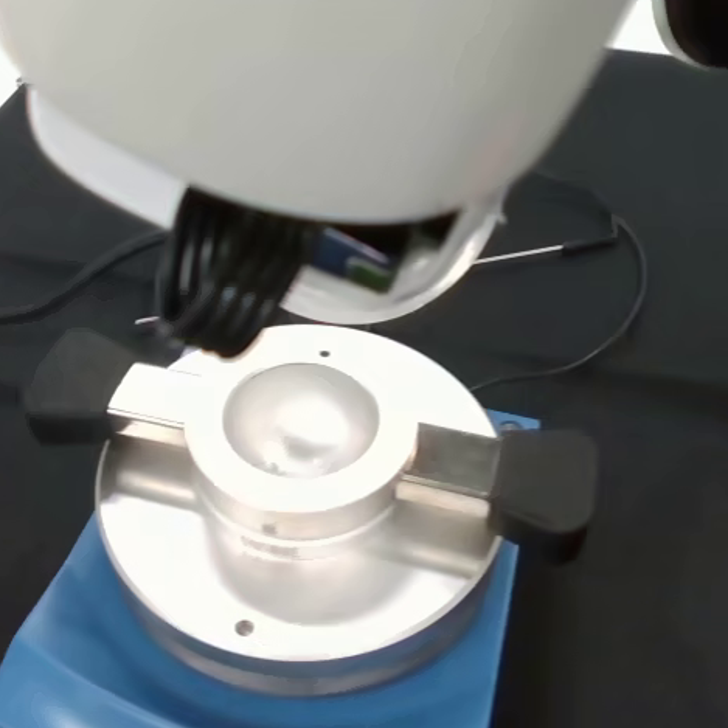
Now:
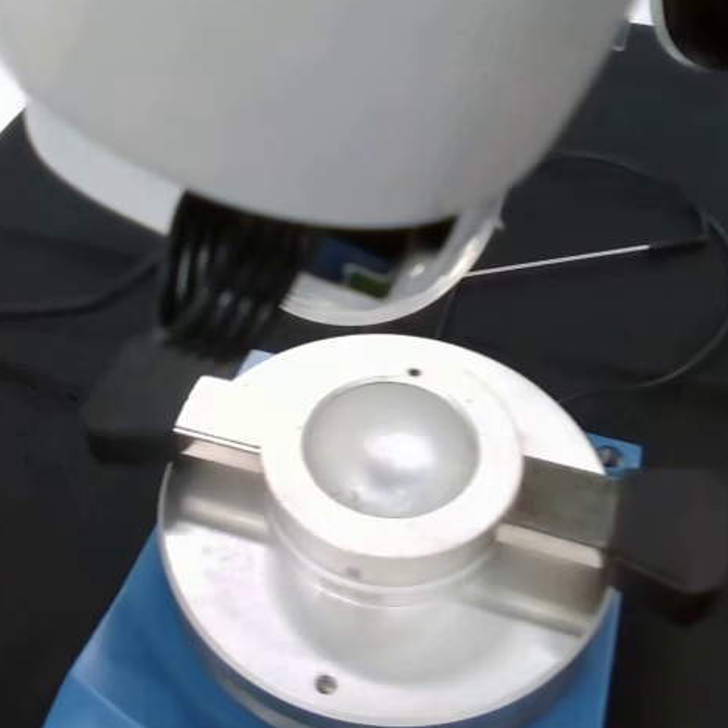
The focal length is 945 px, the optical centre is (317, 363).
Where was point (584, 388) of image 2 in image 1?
[501, 376]
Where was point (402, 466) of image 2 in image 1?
[318, 439]
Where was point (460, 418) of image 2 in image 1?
[363, 392]
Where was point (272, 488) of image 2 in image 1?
[194, 458]
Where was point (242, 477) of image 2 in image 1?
[171, 452]
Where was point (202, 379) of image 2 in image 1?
[134, 366]
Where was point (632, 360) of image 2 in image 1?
[545, 349]
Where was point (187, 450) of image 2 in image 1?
[121, 430]
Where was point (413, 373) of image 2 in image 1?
[323, 354]
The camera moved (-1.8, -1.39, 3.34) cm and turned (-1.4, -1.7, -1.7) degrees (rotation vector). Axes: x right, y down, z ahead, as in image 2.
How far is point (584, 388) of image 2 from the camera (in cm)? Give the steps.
In image 1: (501, 376)
Lens distortion: small
Corrected for the turn = (501, 376) rotated by (1.4, 1.7, 1.7) degrees = (530, 359)
Parallax in x = 530 - 584 = -54 px
Pixels from centre = 530 - 317 = 213 px
Depth = (focal length * move right - pixels from centre * move ahead) / parallax = (945 * (-1.8) - 213 * 3.34) / (-54) = (-1701 - 711.42) / (-54) = -2412.42 / (-54) = 44.7 cm
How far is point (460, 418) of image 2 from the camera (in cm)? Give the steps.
In image 1: (363, 392)
Lens distortion: small
Corrected for the turn = (363, 392) rotated by (1.4, 1.7, 1.7) degrees = (391, 371)
Parallax in x = 391 - 460 = -69 px
Pixels from centre = 391 - 317 = 74 px
Depth = (focal length * move right - pixels from centre * move ahead) / parallax = (945 * (-1.8) - 74 * 3.34) / (-69) = (-1701 - 247.16) / (-69) = -1948.16 / (-69) = 28.2 cm
